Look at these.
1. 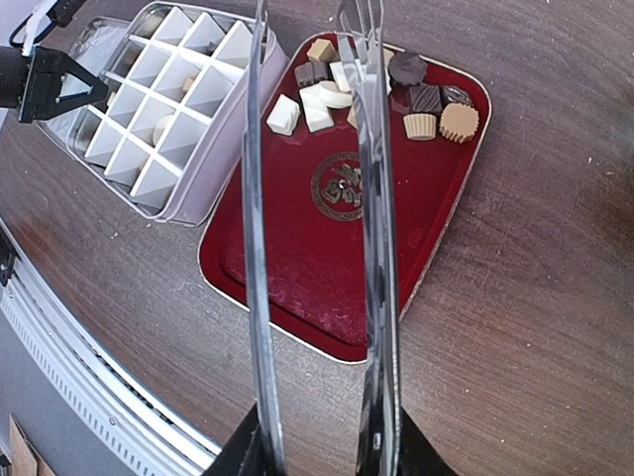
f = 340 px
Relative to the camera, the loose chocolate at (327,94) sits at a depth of 10 in.
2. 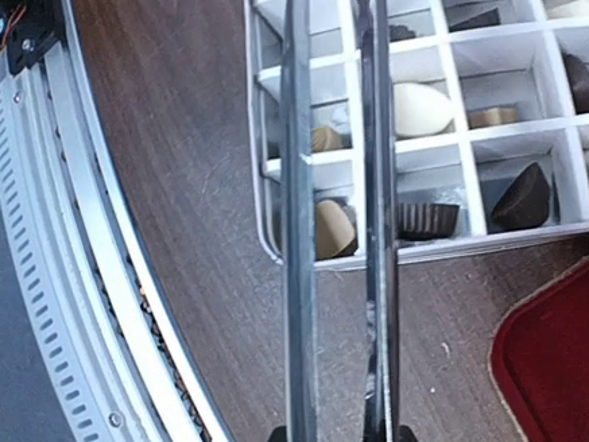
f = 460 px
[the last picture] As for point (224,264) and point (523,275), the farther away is point (224,264).
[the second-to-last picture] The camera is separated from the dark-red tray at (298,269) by 10 in.
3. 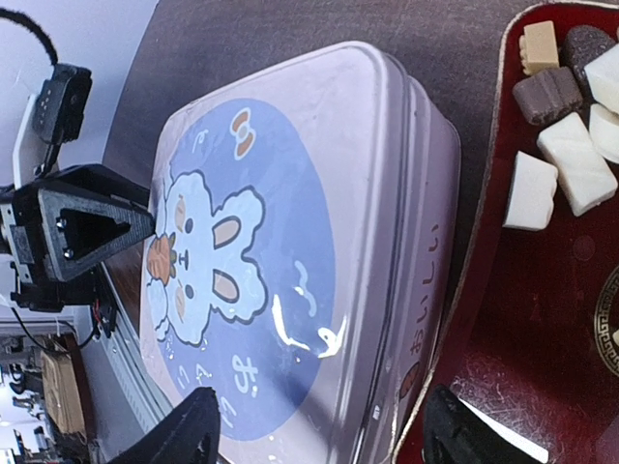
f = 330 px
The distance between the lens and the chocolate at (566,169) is 4 in.
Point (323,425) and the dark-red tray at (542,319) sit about 4 in from each other.
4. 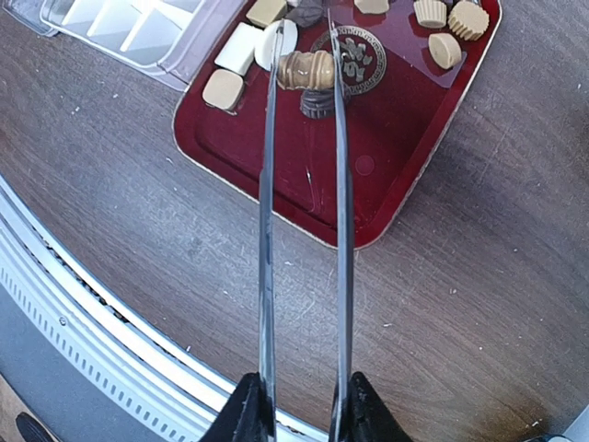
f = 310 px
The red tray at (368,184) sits 8 in from the camera.
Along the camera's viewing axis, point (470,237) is 8 in out.
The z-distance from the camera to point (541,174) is 8 in.
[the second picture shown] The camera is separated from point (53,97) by 13 in.
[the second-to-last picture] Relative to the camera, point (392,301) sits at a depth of 4 in.
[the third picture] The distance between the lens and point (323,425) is 4 in.
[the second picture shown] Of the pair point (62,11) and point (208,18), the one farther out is point (62,11).
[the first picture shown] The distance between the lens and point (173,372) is 11 in.
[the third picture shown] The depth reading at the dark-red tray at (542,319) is 4 in.
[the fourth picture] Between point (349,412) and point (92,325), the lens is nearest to point (349,412).
